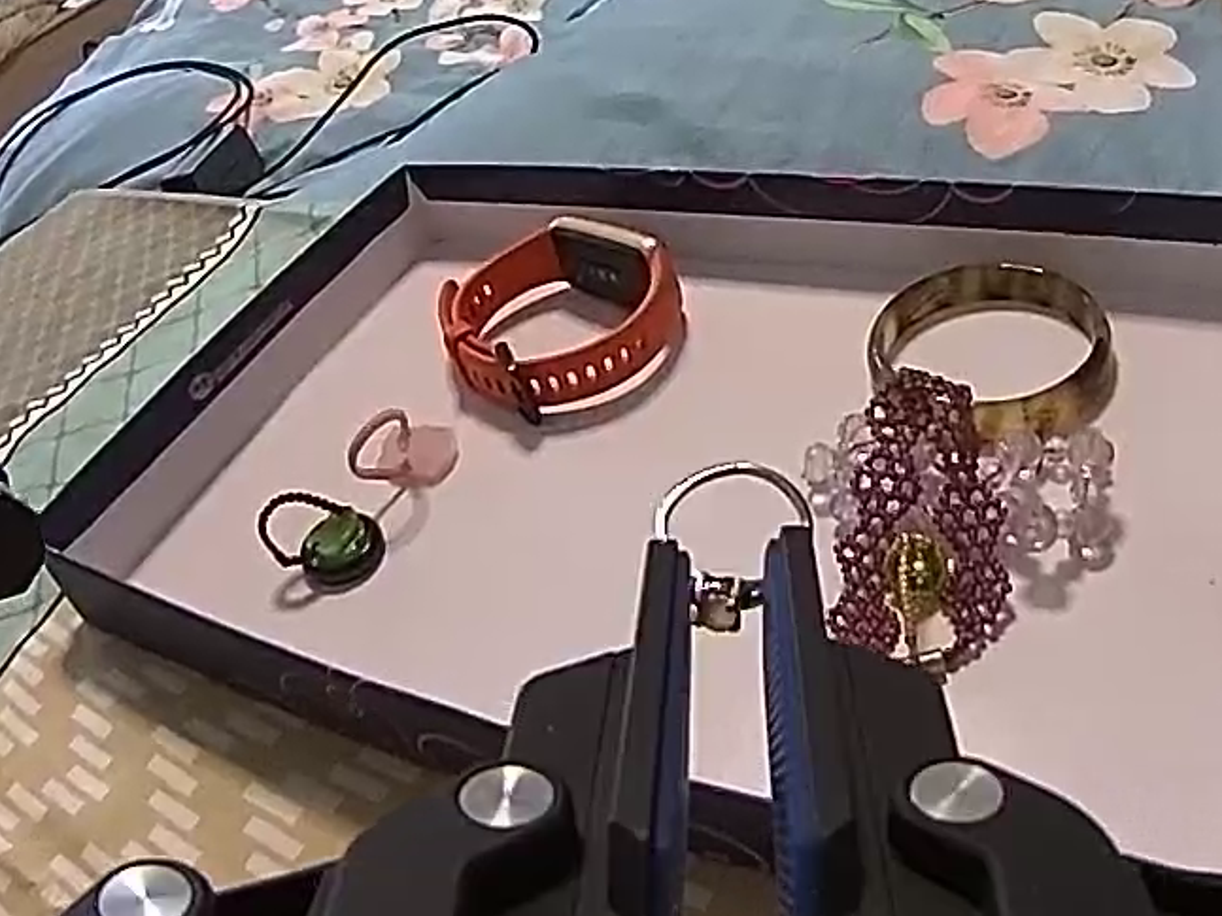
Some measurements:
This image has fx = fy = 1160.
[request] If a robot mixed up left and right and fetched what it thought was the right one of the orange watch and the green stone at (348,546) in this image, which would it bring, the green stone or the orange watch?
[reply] the green stone
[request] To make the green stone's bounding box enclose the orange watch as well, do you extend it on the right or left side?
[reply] right
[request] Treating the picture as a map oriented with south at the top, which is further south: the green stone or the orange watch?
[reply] the orange watch
